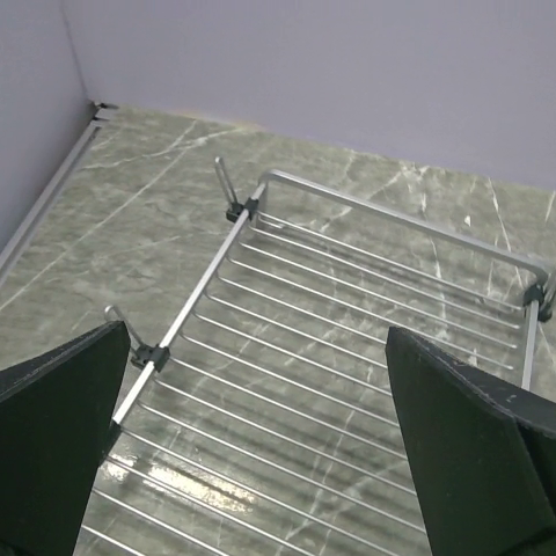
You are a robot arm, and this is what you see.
The Euclidean distance from the gripper fingertips to the dish rack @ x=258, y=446 is 28.7 cm.
